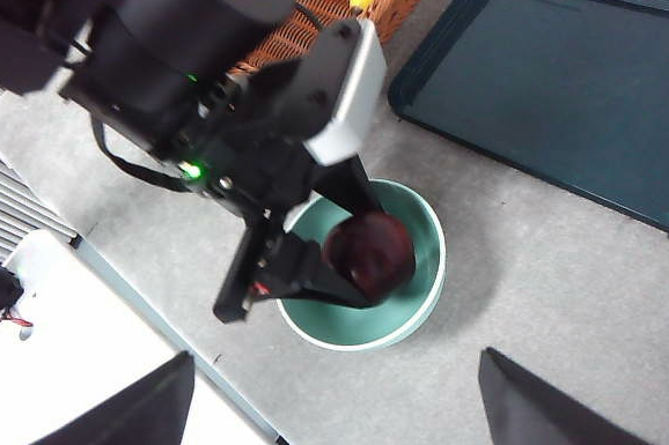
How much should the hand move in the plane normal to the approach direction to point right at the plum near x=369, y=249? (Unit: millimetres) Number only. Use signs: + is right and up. 19, -46
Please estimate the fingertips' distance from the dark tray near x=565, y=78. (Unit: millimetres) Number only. 351
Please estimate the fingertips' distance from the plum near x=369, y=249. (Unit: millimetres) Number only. 195
